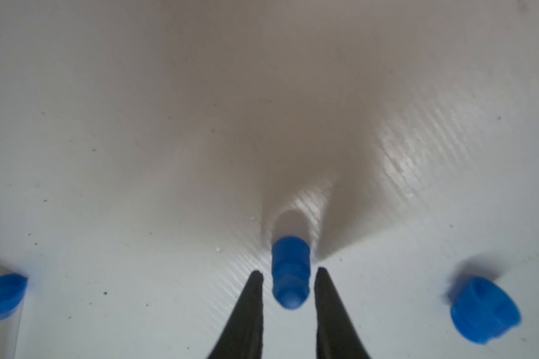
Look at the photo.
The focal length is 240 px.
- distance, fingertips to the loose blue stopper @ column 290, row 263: 10 millimeters
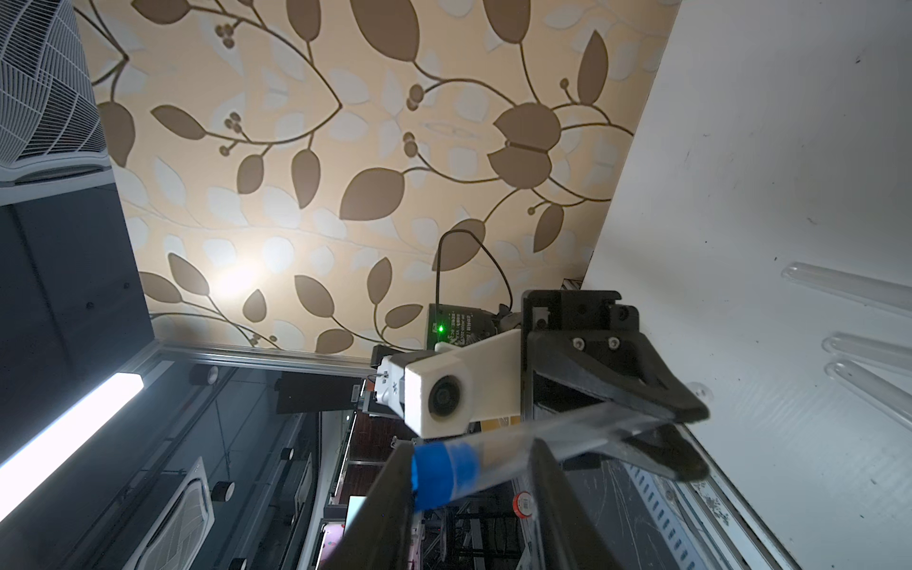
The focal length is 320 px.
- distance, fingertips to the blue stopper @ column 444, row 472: 7 millimeters
